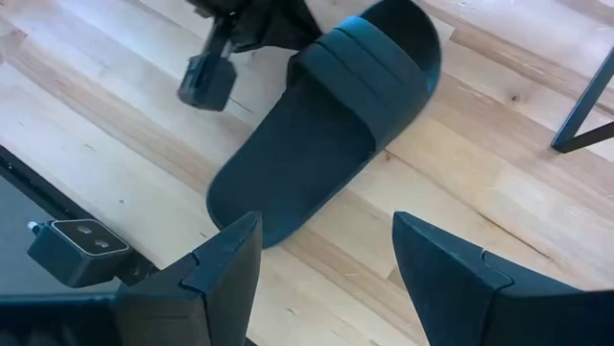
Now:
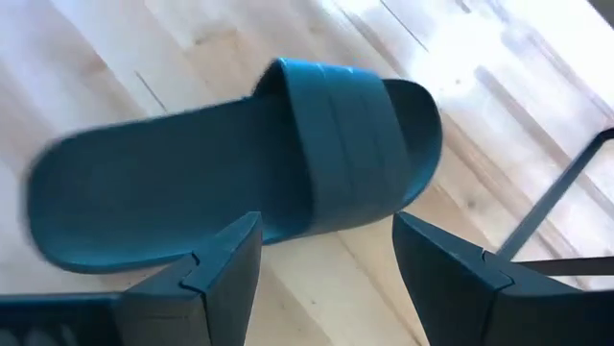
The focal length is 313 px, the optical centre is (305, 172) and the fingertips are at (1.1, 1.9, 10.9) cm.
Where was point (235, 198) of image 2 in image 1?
[319, 156]
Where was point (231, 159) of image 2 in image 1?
[308, 131]
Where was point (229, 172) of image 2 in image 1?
[310, 140]
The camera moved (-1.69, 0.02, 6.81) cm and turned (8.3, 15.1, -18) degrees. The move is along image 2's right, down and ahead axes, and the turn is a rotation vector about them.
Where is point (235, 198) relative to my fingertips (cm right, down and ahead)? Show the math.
Match in image 1: (319, 156)
Lens distortion: small
Without the rotation = (319, 156) rotated by (-8.3, -15.1, 18) degrees = (234, 193)
Disparity in y = 193 - 198 = -5 px, too small to triangulate
Depth ~ 16.3 cm
Right of the camera = (x - centre x) * depth / focal length = (235 - 305) * 16.3 / 313 = -3.6 cm
Down from the camera = (y - centre y) * depth / focal length = (198 - 172) * 16.3 / 313 = 1.4 cm
Offset = (right, down, depth) - fingertips = (-3.6, 1.4, 16.3) - (1.1, 1.9, 10.9) = (-4.7, -0.5, 5.4) cm
Would the fingertips close on that exact spot? no
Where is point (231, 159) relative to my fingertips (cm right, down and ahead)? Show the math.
Match in image 1: (308, 131)
Lens distortion: small
Without the rotation = (308, 131) rotated by (-8.3, -15.1, 18) degrees = (231, 165)
Disparity in y = 165 - 159 = 6 px, too small to triangulate
Depth ~ 16.7 cm
Right of the camera = (x - centre x) * depth / focal length = (231 - 305) * 16.7 / 313 = -3.9 cm
Down from the camera = (y - centre y) * depth / focal length = (159 - 172) * 16.7 / 313 = -0.7 cm
Offset = (right, down, depth) - fingertips = (-3.9, -0.7, 16.7) - (1.1, 1.9, 10.9) = (-5.0, -2.6, 5.8) cm
Would the fingertips close on that exact spot? no
